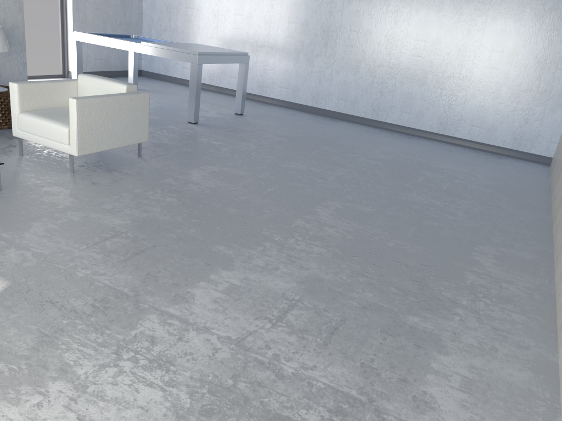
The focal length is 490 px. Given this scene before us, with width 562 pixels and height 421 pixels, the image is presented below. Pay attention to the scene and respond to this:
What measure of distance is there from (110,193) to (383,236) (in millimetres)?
1997

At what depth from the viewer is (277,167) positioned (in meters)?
4.73

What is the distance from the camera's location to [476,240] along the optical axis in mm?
3629

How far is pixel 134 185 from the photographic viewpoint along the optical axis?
12.3 feet

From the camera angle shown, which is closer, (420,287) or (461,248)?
(420,287)

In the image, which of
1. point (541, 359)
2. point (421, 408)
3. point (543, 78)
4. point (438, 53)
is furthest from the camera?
point (438, 53)

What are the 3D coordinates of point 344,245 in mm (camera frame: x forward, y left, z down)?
(3237, -425, 232)

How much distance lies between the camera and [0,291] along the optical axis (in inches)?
88.9

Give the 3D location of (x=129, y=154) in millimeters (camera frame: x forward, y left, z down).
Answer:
(4478, 1396, -513)

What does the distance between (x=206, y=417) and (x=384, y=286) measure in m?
1.39

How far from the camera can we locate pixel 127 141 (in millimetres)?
4159

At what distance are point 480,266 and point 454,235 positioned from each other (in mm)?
487

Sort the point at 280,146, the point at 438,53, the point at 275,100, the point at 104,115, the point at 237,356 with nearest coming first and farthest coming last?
1. the point at 237,356
2. the point at 104,115
3. the point at 280,146
4. the point at 438,53
5. the point at 275,100

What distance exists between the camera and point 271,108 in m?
7.73

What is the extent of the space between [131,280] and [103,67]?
687 centimetres

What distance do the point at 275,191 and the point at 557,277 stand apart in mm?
2129

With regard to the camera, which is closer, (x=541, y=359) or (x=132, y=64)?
(x=541, y=359)

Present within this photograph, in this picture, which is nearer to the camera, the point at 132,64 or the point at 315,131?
the point at 315,131

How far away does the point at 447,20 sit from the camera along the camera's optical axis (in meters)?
6.54

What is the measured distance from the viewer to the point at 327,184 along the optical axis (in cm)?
443

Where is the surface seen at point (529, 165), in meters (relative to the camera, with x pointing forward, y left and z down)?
(6.29, -3.21, -0.58)

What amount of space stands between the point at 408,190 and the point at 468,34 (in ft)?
10.3

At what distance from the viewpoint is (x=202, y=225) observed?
128 inches
